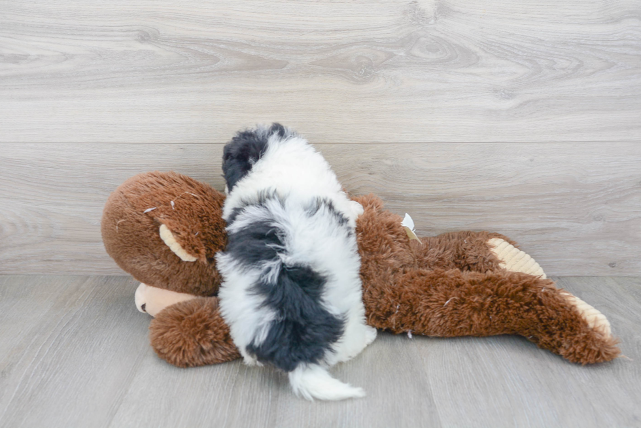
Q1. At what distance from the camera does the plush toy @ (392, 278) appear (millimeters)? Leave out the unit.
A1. 776

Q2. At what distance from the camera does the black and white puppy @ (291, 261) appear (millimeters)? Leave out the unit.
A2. 680

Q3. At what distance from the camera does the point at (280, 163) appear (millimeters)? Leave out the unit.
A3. 751

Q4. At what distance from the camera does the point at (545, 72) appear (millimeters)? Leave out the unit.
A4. 849

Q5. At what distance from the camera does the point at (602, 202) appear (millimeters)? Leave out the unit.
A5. 909

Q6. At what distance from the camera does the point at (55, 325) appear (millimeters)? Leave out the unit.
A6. 827

